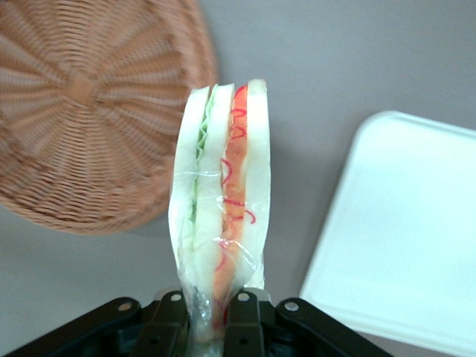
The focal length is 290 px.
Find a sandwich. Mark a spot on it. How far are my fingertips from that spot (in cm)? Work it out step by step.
Where the fingertips would meet: at (218, 274), depth ≈ 16.3 cm
Sandwich: at (221, 216), depth ≈ 13.2 cm
Ahead = object depth - fingertip depth = 13.2 - 16.3 = -3.1 cm
Right of the fingertips ≈ 0.4 cm
Down from the fingertips ≈ -3.7 cm
Straight-line distance = √(ahead² + right² + down²) = √((-3.1)² + 0.4² + (-3.7)²) = 4.8 cm
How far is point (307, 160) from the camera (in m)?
0.319
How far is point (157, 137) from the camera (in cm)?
31.1
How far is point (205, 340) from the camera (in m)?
0.118
